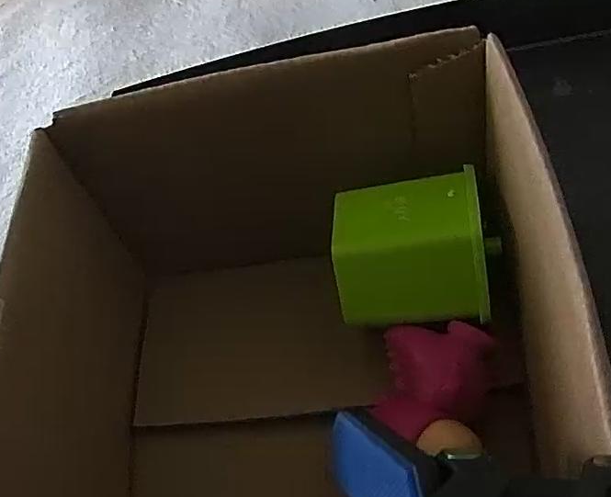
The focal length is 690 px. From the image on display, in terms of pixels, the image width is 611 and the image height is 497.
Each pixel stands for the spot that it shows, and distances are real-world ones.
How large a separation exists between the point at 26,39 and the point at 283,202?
364mm

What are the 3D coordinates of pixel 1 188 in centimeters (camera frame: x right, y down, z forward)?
(-17.5, -3.5, 36.6)

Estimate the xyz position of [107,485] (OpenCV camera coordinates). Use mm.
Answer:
(-63, 79, 209)

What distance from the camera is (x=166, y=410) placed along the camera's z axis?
23.8 cm

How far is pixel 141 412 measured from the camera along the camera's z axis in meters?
0.239

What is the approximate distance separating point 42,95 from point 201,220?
250 mm

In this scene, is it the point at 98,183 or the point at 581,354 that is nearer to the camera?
the point at 581,354

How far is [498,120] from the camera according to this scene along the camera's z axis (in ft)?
0.640

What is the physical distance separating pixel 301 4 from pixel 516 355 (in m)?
0.278

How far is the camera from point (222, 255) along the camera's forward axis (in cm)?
26.1

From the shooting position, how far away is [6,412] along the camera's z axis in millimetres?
166

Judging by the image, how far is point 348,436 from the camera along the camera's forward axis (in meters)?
0.131

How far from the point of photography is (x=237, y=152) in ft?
0.728

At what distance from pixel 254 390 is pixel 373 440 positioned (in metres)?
0.121

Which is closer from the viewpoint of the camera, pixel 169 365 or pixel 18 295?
pixel 18 295

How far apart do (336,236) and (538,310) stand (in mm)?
67

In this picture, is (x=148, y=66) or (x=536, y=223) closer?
(x=536, y=223)

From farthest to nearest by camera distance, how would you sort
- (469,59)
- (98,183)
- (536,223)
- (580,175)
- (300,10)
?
1. (300,10)
2. (580,175)
3. (98,183)
4. (469,59)
5. (536,223)

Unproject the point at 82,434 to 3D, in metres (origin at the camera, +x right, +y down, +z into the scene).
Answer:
(-0.069, 0.059, 0.201)

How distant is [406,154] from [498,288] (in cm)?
5.4

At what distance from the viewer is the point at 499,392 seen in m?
0.209

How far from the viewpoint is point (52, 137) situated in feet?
0.698

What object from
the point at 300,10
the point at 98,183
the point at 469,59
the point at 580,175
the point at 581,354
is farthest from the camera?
the point at 300,10
